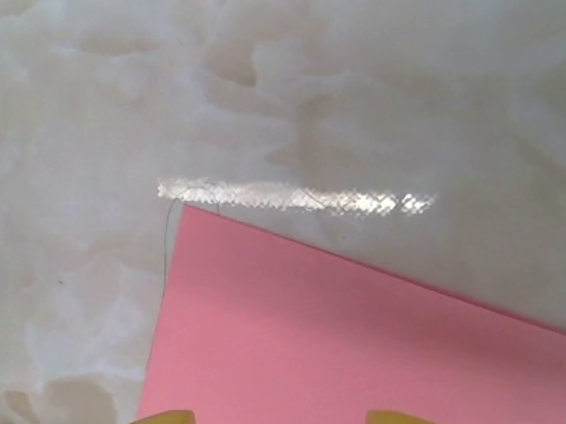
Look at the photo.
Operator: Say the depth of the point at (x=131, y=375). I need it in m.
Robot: Approx. 0.145 m.
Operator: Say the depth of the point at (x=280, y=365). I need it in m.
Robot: Approx. 0.131 m.
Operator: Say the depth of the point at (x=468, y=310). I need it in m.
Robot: Approx. 0.116 m.
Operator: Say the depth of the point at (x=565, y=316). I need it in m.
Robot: Approx. 0.110 m.
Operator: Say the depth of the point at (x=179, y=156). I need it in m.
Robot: Approx. 0.135 m.
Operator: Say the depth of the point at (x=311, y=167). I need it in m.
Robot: Approx. 0.125 m.
